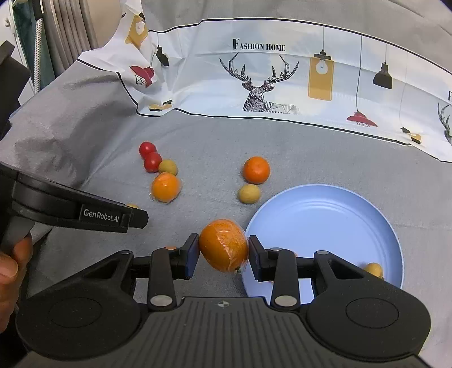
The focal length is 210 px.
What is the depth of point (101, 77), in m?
0.32
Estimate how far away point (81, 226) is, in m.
0.10
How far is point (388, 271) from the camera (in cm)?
18.6
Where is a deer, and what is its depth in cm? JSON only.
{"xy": [254, 102], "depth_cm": 46.4}
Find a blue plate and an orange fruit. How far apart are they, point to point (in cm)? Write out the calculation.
Blue plate: pixel (305, 220), depth ≈ 25.7 cm
Orange fruit: pixel (223, 245), depth ≈ 12.8 cm
Offset across the image ≈ 10.5 cm
Depth offset = 25.7 - 12.8 = 12.9 cm
Straight-line distance = sqrt(offset across the image^2 + depth offset^2) = sqrt(10.5^2 + 12.9^2) = 16.6 cm
